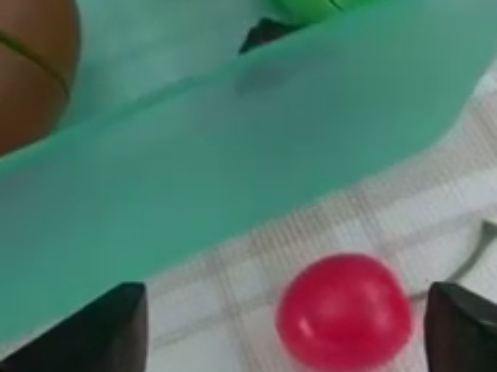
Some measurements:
<question>Determine the physical width of the red cherry. [inches]</question>
<answer>1 in</answer>
<question>Need depth of the red cherry from the camera.
(A) 11 in (B) 5 in</question>
<answer>(B) 5 in</answer>
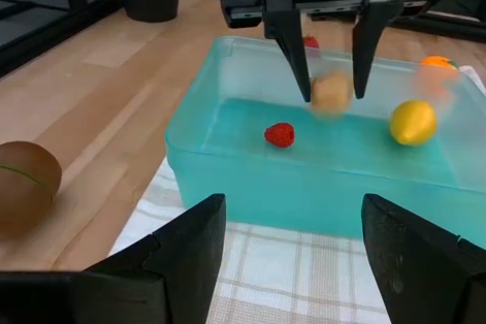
<question>Need depth of the yellow lemon from the camera.
(A) 12 in (B) 27 in</question>
<answer>(A) 12 in</answer>
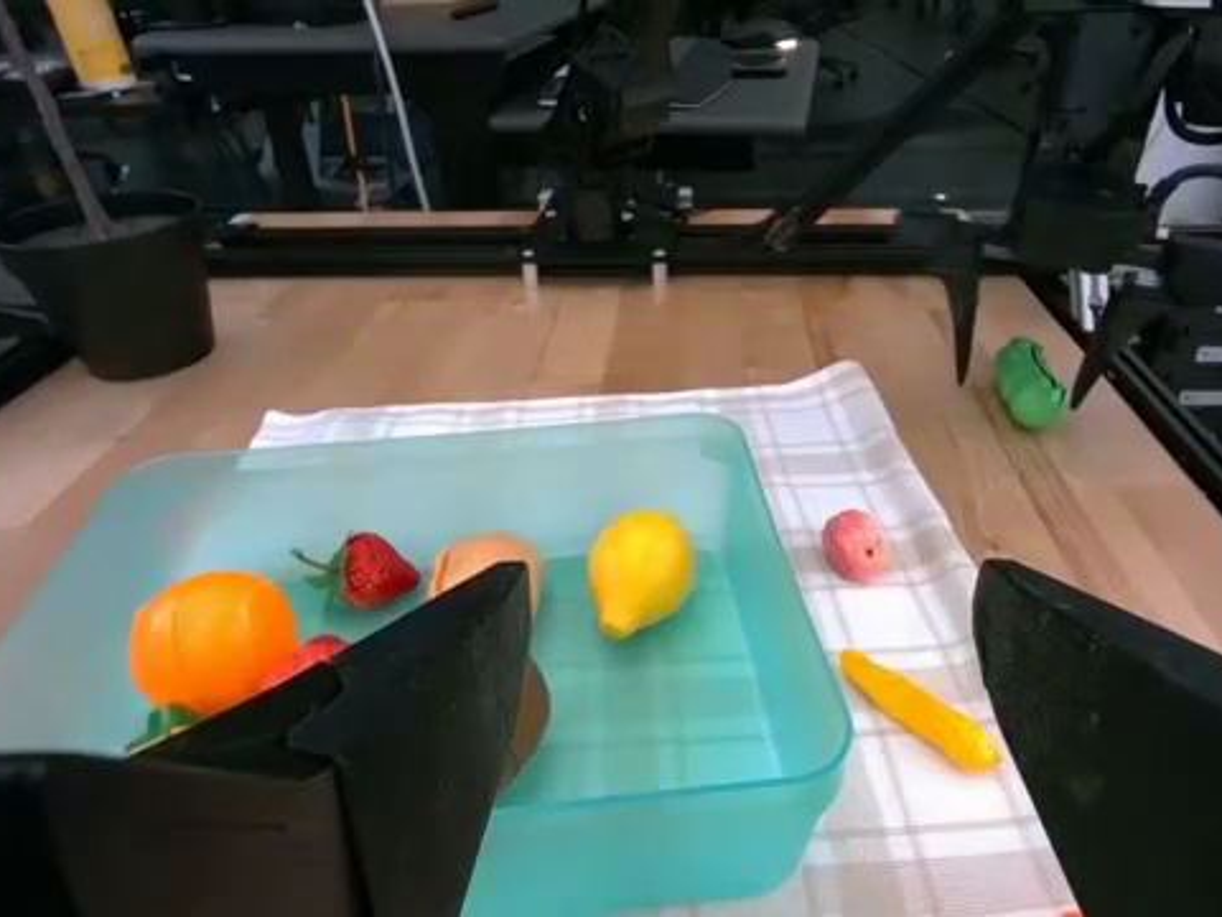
<question>Need depth of the green pod from the camera.
(A) 10 in (B) 19 in (C) 63 in (D) 34 in</question>
<answer>(B) 19 in</answer>
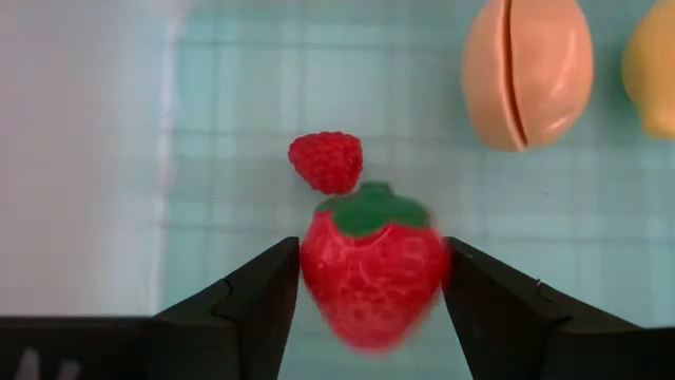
<question>Need depth of the red strawberry from the camera. [inches]</question>
<answer>3 in</answer>
